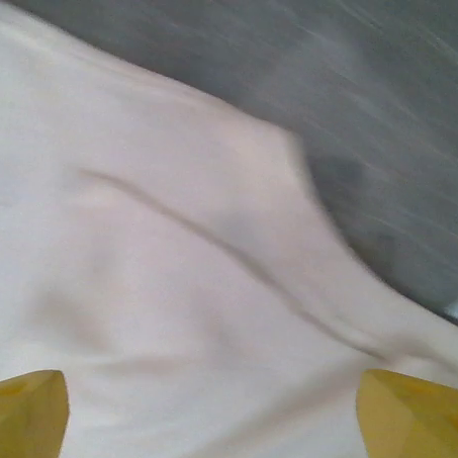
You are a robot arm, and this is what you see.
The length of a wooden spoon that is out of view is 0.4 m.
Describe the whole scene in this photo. A pale, creased piece of cloth is spread over a dark grey surface with faint streaks. Two yellow gripper fingers poke in at the bottom left and bottom right corners. The picture is slightly blurry.
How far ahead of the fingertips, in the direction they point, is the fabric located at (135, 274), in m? 0.098 metres.
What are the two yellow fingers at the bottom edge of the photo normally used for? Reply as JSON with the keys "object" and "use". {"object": "gripper fingers", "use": "grasping and holding things"}
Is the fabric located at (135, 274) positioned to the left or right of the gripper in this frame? Left.
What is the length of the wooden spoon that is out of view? The wooden spoon is 0.4 m long.
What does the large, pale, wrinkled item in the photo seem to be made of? It seems to be made of soft cloth.
